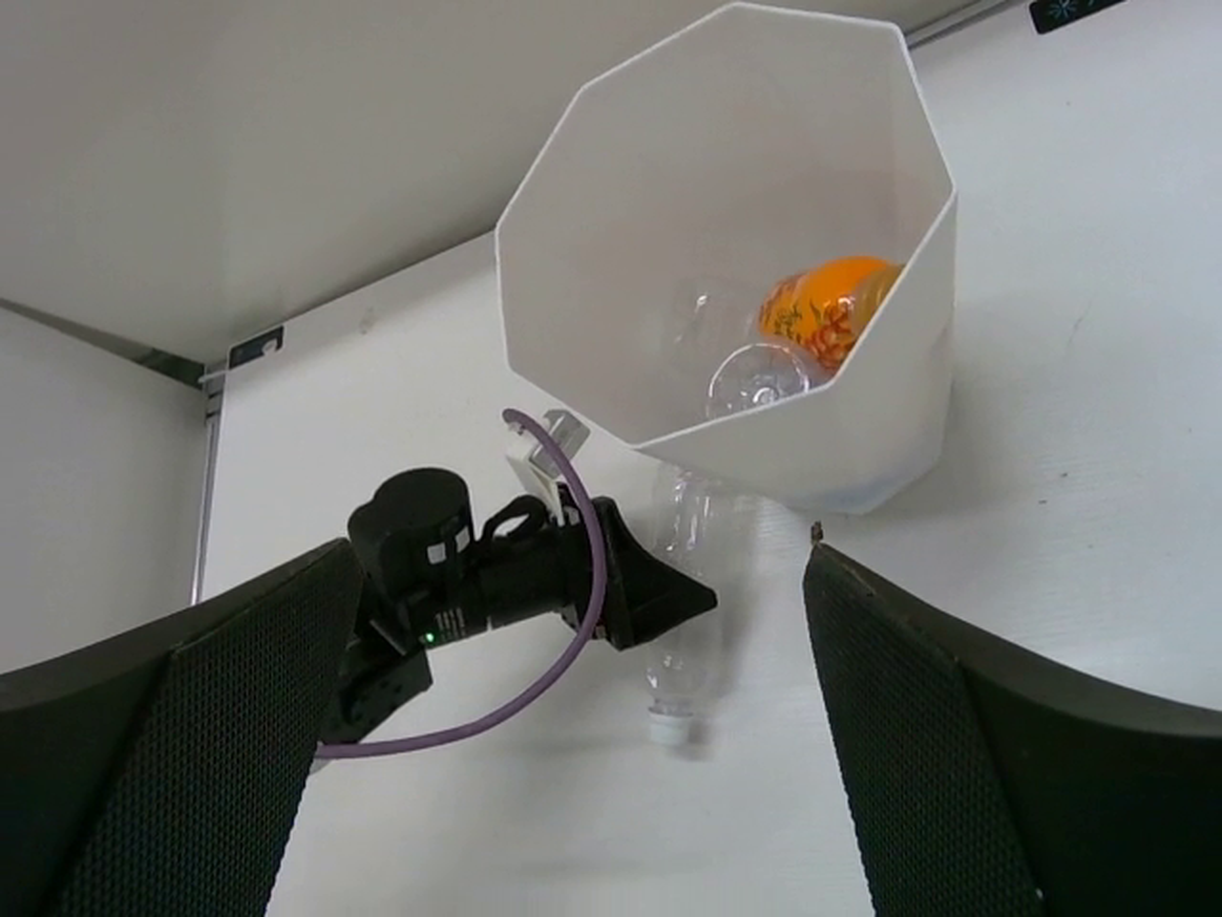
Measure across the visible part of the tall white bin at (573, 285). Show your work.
True size: about 22.1 cm
Opposite edges: (494, 245), (954, 265)
Apparent size = sqrt((954 - 494)^2 + (265 - 245)^2) = 460 px
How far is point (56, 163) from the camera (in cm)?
68.6
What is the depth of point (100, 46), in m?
0.58
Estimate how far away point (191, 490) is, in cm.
102.9
